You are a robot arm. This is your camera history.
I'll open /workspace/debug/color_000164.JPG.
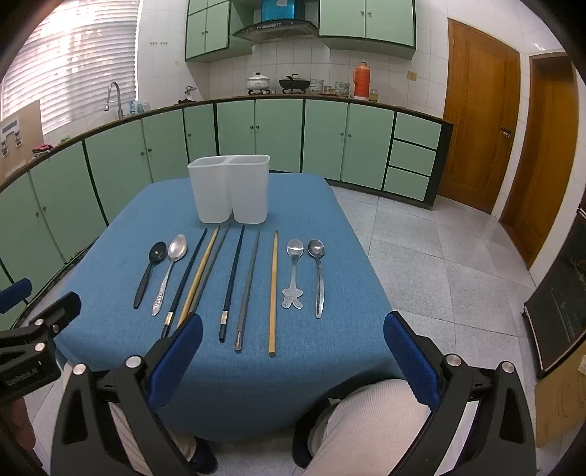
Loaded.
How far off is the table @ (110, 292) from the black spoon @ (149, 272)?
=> roughly 8.1 centimetres
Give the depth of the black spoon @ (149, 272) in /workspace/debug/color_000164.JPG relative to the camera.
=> roughly 30.5 centimetres
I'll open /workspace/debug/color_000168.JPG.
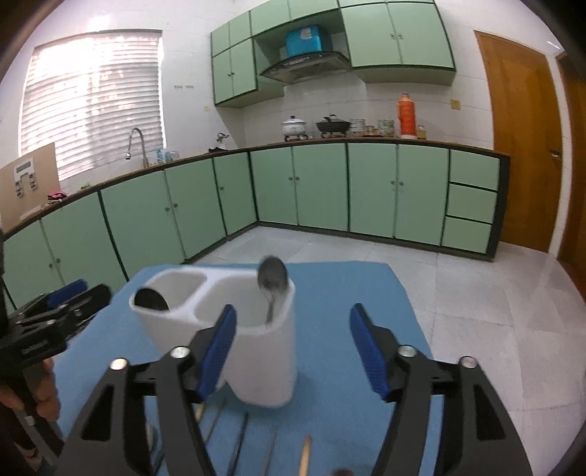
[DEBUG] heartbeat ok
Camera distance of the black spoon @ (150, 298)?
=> roughly 18.4 centimetres
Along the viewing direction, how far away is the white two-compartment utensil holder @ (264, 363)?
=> roughly 15.0 centimetres
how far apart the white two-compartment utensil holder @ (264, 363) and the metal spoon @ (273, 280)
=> roughly 6.5 centimetres
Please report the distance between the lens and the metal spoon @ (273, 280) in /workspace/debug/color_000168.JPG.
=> roughly 17.8 centimetres
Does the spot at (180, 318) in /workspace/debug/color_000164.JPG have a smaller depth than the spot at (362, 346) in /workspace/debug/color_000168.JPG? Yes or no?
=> no
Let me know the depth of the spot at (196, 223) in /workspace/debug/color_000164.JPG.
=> roughly 43.0 centimetres
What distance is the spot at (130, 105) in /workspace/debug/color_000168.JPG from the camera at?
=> roughly 125.4 centimetres
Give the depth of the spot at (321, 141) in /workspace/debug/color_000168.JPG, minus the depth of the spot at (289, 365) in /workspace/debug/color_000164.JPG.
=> 132.0 centimetres
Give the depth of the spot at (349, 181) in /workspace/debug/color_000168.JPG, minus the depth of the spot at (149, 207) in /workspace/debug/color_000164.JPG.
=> 107.5 centimetres
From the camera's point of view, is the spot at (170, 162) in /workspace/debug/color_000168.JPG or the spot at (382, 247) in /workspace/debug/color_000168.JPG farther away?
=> the spot at (382, 247) in /workspace/debug/color_000168.JPG
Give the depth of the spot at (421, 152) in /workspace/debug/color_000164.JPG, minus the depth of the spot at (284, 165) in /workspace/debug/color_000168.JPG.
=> -38.7 centimetres
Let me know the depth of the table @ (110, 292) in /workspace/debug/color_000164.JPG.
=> roughly 27.0 centimetres
